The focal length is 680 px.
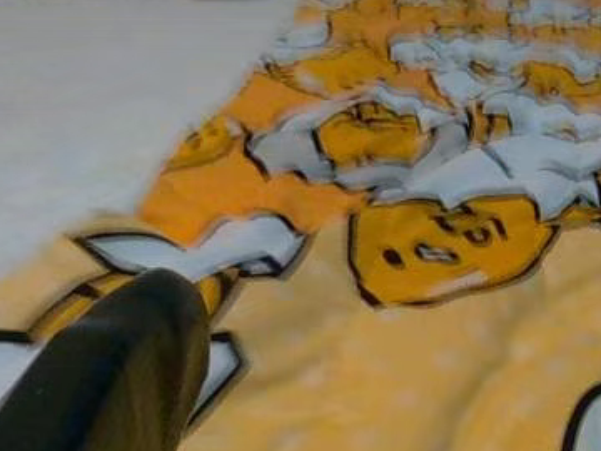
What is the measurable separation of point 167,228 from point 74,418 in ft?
1.171

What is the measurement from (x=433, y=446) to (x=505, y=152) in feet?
0.973

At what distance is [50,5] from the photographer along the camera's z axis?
0.971 metres

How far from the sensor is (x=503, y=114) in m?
0.571

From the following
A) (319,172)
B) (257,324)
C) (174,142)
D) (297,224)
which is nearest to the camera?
(257,324)

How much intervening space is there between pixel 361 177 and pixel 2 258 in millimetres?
224

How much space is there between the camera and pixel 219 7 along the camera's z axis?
3.191 ft

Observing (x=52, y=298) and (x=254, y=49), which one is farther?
(x=254, y=49)

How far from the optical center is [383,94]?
61.2 centimetres

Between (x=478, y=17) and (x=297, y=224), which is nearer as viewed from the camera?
(x=297, y=224)

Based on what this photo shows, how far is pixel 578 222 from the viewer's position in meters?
0.400

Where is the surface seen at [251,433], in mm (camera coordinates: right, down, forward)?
(-18, 79, 258)

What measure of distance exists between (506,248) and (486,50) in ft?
1.483

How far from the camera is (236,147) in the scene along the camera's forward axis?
0.508 meters

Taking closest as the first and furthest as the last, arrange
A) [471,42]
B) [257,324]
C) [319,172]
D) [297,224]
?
1. [257,324]
2. [297,224]
3. [319,172]
4. [471,42]

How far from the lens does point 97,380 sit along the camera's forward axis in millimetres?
70

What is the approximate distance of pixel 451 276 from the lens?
0.346 m

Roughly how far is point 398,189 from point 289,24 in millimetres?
502

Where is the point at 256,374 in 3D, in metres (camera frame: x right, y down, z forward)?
(-0.018, 0.062, 0.280)

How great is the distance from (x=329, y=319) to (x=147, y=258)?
10.2 cm

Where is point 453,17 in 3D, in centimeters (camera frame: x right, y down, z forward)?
(20.2, -27.4, 88.4)

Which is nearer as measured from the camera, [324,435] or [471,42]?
[324,435]

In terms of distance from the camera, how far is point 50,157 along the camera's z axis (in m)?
0.542
